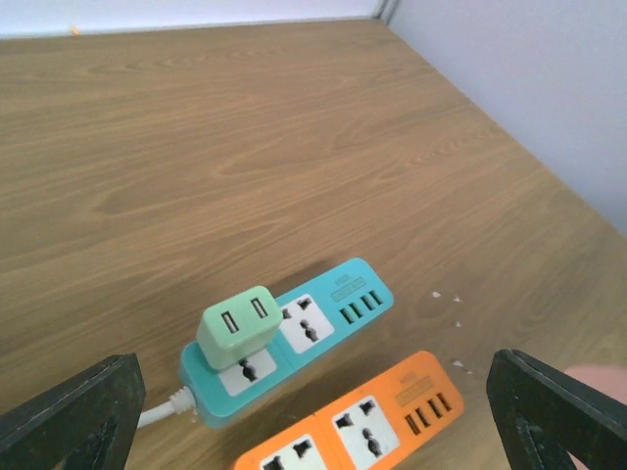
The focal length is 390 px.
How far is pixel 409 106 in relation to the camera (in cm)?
53.9

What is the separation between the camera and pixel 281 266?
32.0 centimetres

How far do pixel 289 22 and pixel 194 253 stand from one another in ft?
1.454

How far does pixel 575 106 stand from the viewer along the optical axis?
1.785 feet

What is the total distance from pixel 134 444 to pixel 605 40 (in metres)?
0.675

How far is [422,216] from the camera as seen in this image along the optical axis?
0.413 m

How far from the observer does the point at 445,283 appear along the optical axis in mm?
367

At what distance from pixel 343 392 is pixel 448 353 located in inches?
4.12

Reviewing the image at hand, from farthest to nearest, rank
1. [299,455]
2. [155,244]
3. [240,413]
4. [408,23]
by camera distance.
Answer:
[408,23]
[155,244]
[240,413]
[299,455]

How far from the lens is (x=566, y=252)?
0.461 metres

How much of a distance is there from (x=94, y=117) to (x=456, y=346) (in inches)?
15.02

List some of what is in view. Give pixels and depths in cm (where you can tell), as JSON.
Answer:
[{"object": "green adapter", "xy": [237, 326], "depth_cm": 20.0}, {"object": "white cord", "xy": [158, 416]}, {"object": "table", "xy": [246, 147], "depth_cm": 38.7}]

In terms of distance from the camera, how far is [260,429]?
0.803 ft

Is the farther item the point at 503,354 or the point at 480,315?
the point at 480,315

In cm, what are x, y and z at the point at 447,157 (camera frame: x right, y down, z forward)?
(17.5, -10.6, 49.6)

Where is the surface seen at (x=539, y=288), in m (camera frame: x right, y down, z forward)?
(0.243, 0.053, 0.407)

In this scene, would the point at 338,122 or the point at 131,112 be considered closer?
the point at 131,112

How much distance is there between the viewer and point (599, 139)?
536mm
